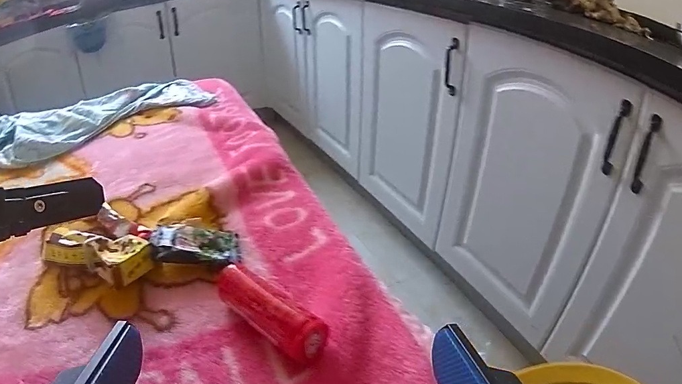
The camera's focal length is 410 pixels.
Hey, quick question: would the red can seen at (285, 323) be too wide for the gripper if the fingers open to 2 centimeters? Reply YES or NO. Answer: YES.
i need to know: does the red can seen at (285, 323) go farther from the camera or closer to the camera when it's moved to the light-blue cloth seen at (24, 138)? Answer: Farther.
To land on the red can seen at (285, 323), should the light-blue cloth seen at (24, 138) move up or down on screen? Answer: Down.
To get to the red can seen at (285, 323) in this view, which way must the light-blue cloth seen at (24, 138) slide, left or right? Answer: Right.
